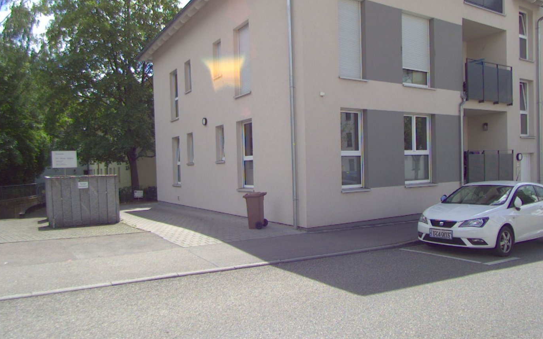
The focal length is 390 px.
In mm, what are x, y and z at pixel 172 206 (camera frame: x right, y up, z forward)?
(-4150, -1501, 15997)

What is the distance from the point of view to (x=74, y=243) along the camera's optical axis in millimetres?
7621

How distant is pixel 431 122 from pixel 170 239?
9037 mm

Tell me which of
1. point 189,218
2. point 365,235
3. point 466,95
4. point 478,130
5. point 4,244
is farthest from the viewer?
point 478,130

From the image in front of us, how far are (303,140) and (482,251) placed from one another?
4452 mm

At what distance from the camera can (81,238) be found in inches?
316

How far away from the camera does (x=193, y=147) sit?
15531mm

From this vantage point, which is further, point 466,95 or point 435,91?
point 466,95

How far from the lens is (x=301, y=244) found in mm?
7906

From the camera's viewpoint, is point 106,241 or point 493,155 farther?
point 493,155

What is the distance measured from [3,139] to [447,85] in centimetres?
2423

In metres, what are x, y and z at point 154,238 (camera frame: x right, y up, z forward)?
(-2.51, -1.43, 8.18)

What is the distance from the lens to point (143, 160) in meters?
30.0

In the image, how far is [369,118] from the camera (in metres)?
11.1

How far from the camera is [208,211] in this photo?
13459 millimetres

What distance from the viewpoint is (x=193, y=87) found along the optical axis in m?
15.4

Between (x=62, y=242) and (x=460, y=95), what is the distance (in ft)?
41.4

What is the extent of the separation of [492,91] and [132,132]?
58.1 ft

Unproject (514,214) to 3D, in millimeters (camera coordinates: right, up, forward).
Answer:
(4908, -879, 8123)

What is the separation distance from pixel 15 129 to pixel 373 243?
29.8m

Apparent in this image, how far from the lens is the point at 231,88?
12704mm

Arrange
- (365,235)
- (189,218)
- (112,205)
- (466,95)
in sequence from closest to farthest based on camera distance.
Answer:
(365,235) < (189,218) < (112,205) < (466,95)

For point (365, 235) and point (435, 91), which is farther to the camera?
point (435, 91)
